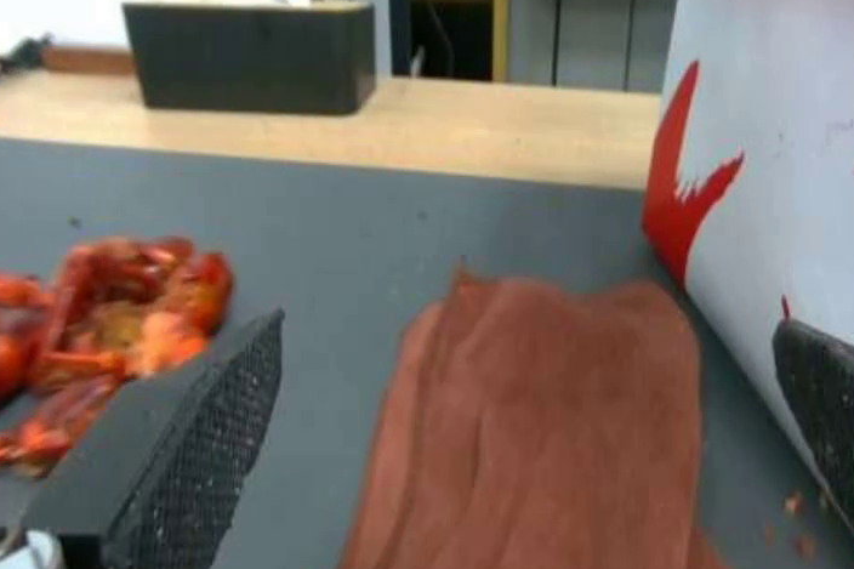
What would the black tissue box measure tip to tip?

9.5 inches

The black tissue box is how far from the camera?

23.1 inches

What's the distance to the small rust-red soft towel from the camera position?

7.1 inches

